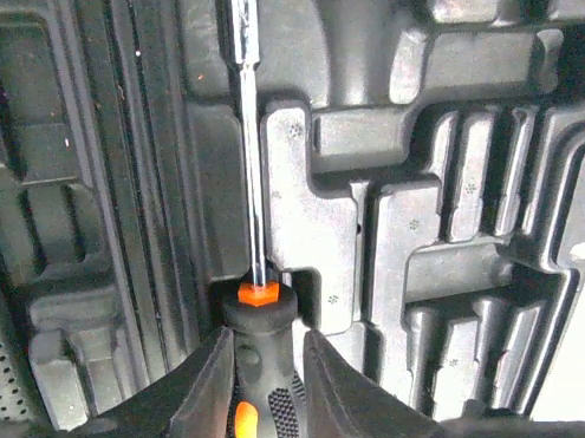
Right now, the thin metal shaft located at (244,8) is 9.3 centimetres from the gripper tips.
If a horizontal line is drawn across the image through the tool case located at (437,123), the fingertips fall below it.
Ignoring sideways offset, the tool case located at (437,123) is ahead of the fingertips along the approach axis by 4.6 centimetres.
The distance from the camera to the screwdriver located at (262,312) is 14.4 centimetres.
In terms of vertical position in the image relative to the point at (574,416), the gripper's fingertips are further up.
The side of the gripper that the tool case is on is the right.
